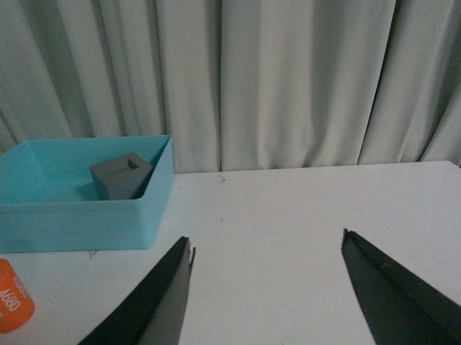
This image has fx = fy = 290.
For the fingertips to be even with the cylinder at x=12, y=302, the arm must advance 13.8 cm.
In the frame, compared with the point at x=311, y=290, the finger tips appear higher.
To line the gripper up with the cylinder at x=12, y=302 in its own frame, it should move 26.5 cm left and 22.6 cm down.
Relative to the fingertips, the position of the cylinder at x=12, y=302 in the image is lower.
